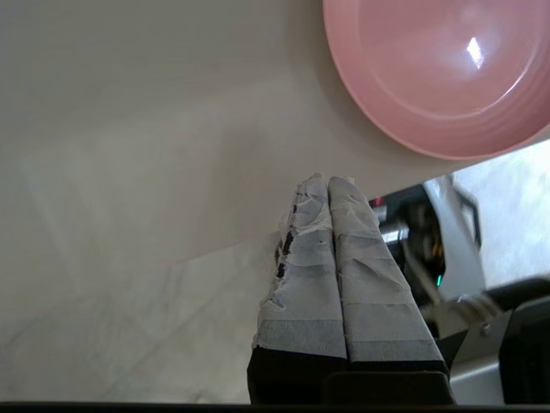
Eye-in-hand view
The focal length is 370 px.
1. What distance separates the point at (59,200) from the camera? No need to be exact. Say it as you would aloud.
twenty-five centimetres
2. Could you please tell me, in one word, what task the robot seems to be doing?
Reaching
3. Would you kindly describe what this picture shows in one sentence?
A gripper with two fingers wrapped in worn grey tape is held over a pale surface near a shiny pink dish, with some mechanical equipment visible at the lower right.
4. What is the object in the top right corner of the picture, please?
A pink bowl or dish
